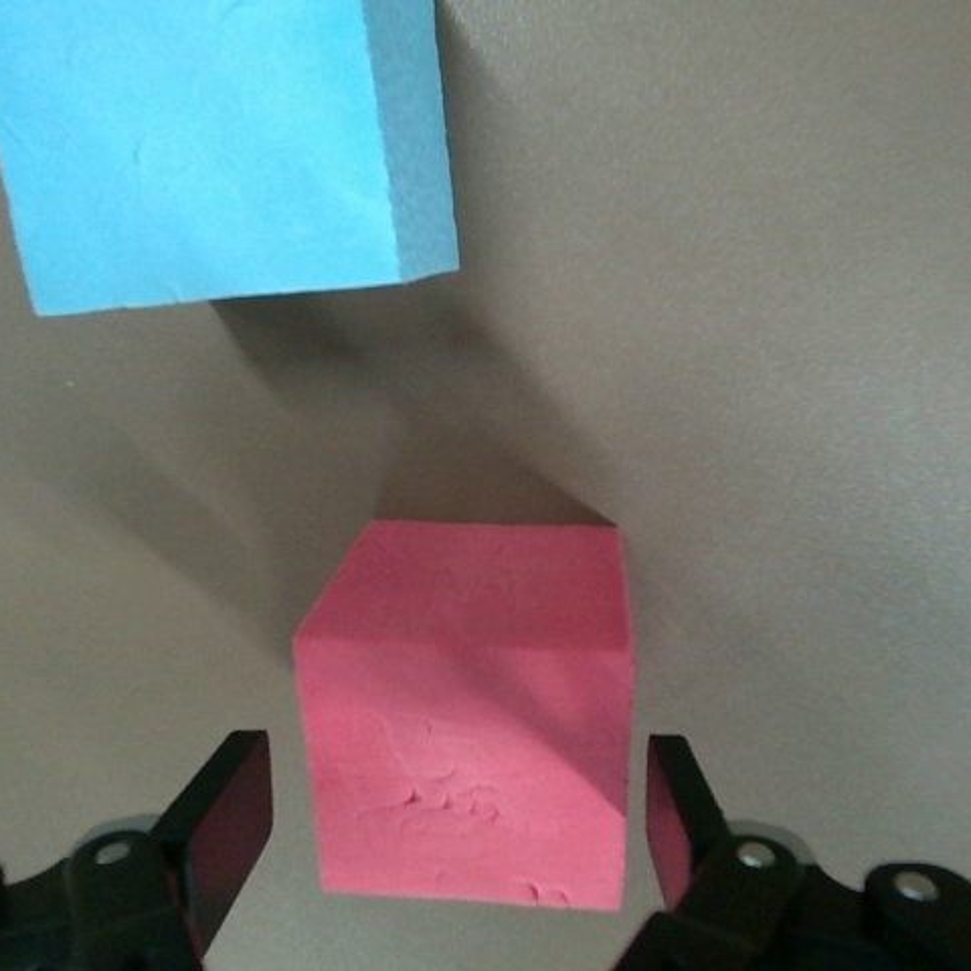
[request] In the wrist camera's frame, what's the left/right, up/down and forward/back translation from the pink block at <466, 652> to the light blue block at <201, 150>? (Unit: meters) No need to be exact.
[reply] left by 0.04 / up by 0.08 / back by 0.03
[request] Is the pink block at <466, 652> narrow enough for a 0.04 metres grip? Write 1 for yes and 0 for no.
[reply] 0
